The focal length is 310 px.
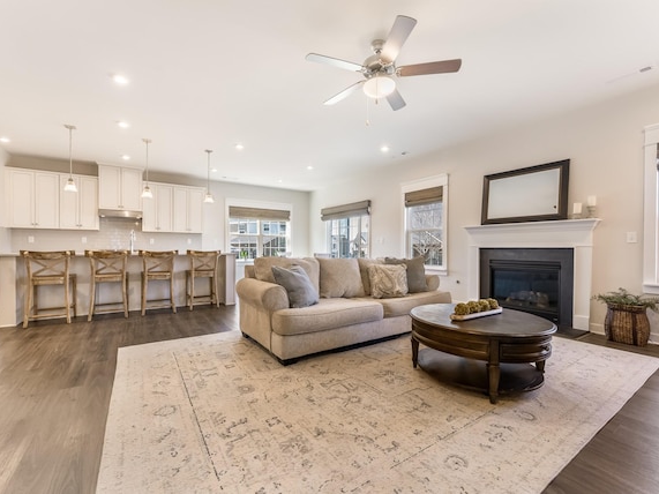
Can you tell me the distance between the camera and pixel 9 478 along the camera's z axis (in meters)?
1.37

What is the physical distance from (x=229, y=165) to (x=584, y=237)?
5.81 meters

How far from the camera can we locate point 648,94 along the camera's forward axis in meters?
3.34

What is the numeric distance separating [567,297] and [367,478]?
12.2 ft

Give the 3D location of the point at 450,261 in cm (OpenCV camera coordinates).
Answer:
(200, 24, 520)

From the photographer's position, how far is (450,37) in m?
2.49

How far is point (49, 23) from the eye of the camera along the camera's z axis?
2.30 metres

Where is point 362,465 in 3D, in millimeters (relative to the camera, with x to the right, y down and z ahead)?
(156, 1015, 1460)

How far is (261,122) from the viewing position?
13.6ft

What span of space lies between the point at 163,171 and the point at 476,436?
23.6 ft

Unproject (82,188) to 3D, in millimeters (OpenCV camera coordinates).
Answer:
(-4657, -1098, 5905)

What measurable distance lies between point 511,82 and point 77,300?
6176mm

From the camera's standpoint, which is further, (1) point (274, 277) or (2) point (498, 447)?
(1) point (274, 277)

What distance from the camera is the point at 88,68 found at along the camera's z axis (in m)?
2.85

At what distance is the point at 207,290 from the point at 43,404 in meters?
3.64

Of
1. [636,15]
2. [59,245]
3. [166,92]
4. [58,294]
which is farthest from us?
[59,245]

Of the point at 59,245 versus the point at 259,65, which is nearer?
the point at 259,65

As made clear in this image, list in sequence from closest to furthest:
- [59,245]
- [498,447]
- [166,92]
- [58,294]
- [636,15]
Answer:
[498,447] < [636,15] < [166,92] < [58,294] < [59,245]

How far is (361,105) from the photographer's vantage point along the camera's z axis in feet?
12.1

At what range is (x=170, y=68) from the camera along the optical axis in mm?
2887

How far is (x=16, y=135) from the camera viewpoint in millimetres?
4582

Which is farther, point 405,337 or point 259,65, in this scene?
point 405,337

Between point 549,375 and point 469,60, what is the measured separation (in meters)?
2.73
